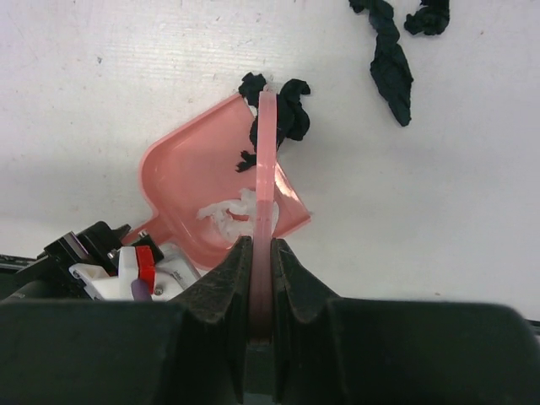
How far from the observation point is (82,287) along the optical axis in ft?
0.673

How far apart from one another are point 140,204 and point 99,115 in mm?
98

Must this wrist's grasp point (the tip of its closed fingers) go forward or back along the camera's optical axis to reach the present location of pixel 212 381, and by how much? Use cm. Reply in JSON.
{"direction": "back", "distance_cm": 9.6}

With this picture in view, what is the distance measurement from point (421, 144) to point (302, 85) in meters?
0.129

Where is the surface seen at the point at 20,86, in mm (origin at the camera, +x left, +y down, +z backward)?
(244, -113, -324)

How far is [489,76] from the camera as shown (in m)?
0.302

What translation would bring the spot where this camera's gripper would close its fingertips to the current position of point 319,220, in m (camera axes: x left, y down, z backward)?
(-0.056, 0.002, -0.199)

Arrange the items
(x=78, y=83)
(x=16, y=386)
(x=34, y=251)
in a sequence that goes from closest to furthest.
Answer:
1. (x=16, y=386)
2. (x=78, y=83)
3. (x=34, y=251)

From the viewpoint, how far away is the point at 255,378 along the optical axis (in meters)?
0.393

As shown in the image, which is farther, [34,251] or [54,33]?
[34,251]

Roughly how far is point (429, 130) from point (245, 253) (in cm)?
27.5

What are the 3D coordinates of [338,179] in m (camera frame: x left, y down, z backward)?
(-0.071, -0.022, -0.335)

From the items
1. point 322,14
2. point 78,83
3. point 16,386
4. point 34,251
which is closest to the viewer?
point 16,386

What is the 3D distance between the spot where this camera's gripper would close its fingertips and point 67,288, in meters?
0.144

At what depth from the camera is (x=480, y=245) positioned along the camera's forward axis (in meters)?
0.348

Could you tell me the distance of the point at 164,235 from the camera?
0.325 meters

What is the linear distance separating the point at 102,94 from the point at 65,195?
4.59 inches

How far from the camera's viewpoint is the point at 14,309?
34mm

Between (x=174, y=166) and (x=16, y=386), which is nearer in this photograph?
(x=16, y=386)

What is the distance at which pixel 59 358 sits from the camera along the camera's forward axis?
0.100ft

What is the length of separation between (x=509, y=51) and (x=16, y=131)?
18.92 inches

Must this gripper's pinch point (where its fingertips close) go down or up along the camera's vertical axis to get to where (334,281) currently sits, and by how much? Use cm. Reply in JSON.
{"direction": "down", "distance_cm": 7.0}

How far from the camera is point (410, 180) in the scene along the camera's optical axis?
33.2 centimetres

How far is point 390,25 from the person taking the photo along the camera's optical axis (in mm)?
280

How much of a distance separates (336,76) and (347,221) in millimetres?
144

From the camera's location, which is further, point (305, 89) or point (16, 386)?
point (305, 89)

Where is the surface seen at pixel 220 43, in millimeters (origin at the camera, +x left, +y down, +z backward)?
(44, -146, -305)
